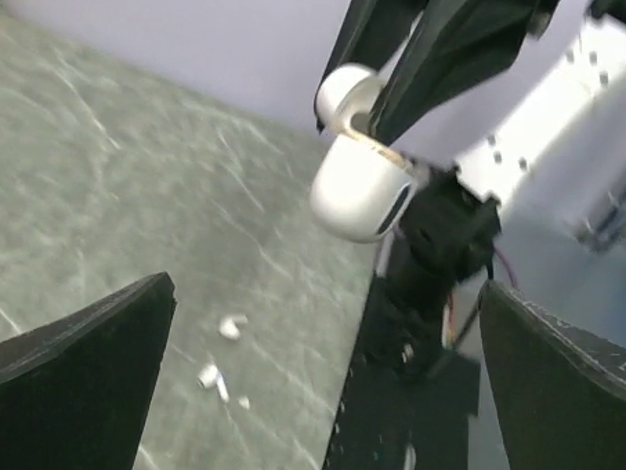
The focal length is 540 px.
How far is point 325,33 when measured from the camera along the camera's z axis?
0.713m

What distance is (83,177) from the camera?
1.882 feet

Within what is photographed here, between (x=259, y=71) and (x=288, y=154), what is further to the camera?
(x=259, y=71)

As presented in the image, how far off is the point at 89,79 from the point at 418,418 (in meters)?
0.578

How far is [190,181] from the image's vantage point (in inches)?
24.25

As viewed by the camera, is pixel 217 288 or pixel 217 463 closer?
pixel 217 463

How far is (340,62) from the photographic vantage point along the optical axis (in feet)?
0.575

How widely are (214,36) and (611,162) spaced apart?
576mm

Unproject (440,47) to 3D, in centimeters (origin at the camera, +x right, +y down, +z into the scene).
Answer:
(4.2, -6.1, 17.4)

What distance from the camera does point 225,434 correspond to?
1.345 ft

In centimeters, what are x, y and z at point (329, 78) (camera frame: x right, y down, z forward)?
(0.5, -4.9, 16.7)

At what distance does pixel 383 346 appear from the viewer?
1.661 ft

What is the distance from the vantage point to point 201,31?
75.6cm

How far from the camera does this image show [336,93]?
16.4 cm

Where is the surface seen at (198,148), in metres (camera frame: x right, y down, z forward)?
(-0.139, -0.105, 0.667)

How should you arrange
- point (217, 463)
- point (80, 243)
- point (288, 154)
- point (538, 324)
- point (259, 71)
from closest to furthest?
1. point (538, 324)
2. point (217, 463)
3. point (80, 243)
4. point (288, 154)
5. point (259, 71)

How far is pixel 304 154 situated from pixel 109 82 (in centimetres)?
27.2

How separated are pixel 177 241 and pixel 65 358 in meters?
0.457

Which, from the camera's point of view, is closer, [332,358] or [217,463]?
[217,463]

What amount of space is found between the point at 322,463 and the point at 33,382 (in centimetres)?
36.5

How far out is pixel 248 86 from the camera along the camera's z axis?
784 mm

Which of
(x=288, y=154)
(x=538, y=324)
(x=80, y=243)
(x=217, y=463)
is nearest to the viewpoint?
(x=538, y=324)

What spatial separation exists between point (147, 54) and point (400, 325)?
550mm
